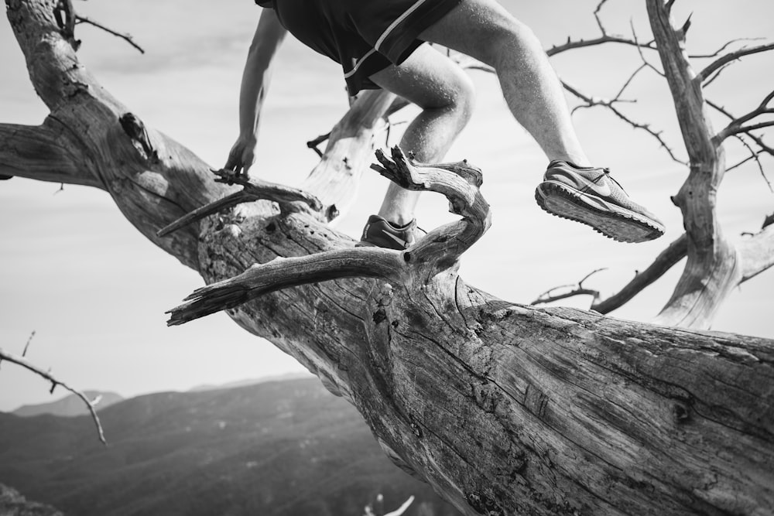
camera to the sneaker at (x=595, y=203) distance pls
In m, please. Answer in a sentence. The sneaker at (x=595, y=203) sits 1.56 meters from the camera.
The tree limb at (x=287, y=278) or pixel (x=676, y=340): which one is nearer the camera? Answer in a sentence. Of the tree limb at (x=287, y=278) and pixel (x=676, y=340), the lower depth value goes to pixel (x=676, y=340).
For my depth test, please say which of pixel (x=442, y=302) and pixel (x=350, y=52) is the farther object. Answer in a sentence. Between pixel (x=442, y=302) and pixel (x=350, y=52), the greater distance from the camera belongs to pixel (x=350, y=52).
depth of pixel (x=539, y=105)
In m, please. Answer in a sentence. Along the camera's viewing axis, pixel (x=539, y=105) is 1.65 meters out.
